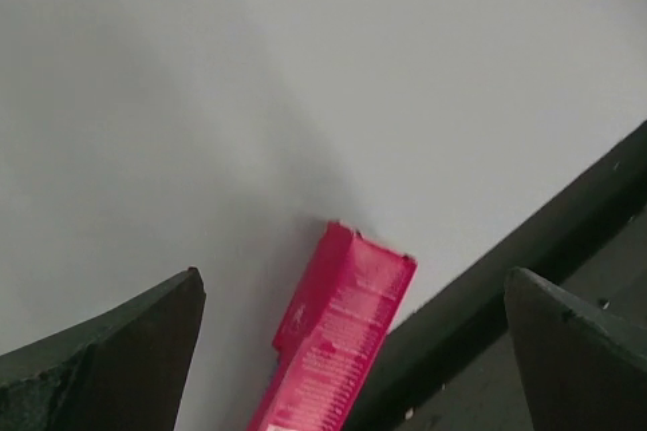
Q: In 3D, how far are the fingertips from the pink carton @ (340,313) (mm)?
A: 64 mm
